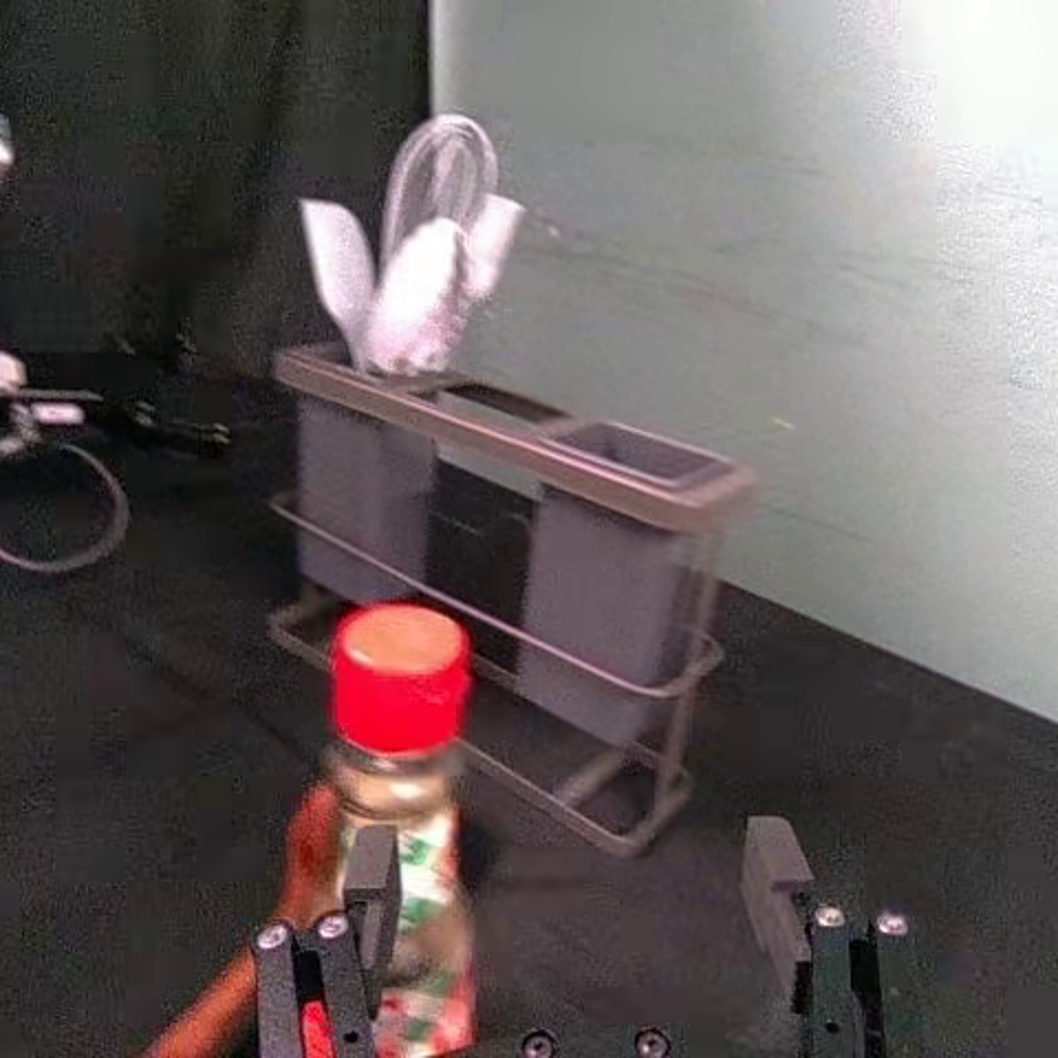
> how wide would u say the red cap is
3.1cm
> What distance is the red cap from the camera at?
19.8cm
